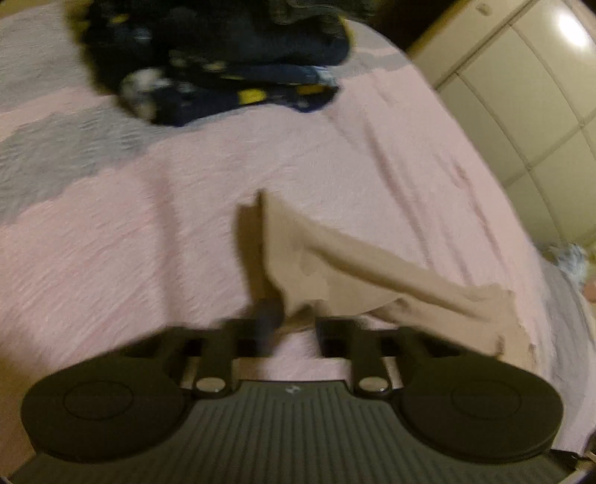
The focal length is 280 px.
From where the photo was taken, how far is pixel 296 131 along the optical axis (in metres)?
0.280

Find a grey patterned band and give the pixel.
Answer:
(45,156)

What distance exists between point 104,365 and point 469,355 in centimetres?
10.6

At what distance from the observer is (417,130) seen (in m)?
0.532

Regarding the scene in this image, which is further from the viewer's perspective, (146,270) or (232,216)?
(232,216)

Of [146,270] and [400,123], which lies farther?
[400,123]

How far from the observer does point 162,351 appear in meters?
0.075

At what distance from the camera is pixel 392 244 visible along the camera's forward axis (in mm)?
299

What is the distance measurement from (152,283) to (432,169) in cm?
52.0

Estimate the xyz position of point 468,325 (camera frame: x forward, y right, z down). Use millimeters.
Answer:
(308, 229, 105)

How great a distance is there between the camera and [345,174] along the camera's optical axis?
306 mm

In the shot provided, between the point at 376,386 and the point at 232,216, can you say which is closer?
the point at 376,386

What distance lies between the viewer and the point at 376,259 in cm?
22.3

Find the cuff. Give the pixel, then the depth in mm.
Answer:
(291, 253), 184 mm

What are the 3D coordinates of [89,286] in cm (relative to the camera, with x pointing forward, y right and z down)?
(10.6, -9.8, 1.9)

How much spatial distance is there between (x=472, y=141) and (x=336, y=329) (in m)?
2.020

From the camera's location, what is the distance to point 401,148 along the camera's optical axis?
43.7 cm

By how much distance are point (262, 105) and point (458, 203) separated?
44.2 cm

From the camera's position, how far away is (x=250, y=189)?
20.3 centimetres
